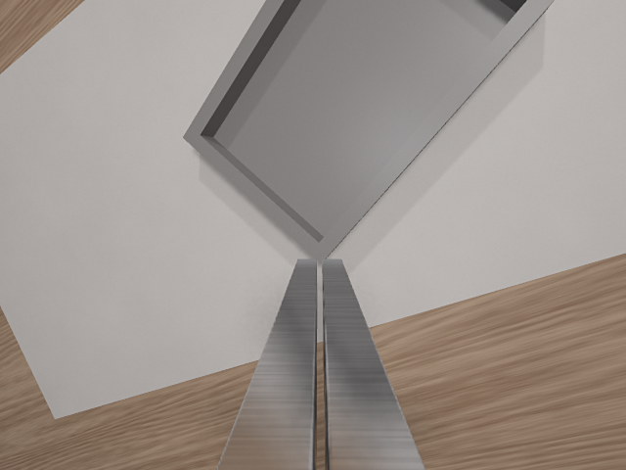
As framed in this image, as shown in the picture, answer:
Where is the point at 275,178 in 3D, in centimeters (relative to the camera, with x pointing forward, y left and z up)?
(19.8, 2.1, 3.2)

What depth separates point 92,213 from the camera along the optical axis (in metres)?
0.245

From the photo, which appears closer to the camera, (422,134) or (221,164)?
(422,134)

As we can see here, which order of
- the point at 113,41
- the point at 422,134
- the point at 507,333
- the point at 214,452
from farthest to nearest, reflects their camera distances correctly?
the point at 214,452
the point at 113,41
the point at 507,333
the point at 422,134

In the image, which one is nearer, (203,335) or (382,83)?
(382,83)

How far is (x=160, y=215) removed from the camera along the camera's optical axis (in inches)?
9.00

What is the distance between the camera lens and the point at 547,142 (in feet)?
0.528

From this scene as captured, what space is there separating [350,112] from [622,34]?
11.7 centimetres

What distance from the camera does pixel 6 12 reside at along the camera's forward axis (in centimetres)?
23.6

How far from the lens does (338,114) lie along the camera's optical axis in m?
0.182

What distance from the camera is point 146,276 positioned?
24.1 centimetres

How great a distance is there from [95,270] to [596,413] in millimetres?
315

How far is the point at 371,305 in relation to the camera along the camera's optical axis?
0.651 feet

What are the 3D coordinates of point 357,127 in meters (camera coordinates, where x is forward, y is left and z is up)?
(0.181, -0.023, 0.055)

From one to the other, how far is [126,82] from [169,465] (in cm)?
27.4

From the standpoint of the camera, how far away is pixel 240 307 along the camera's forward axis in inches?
8.80

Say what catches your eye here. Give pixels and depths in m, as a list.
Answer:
- tray [346, 101]: 0.180 m

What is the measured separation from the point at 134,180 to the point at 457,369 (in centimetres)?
22.7
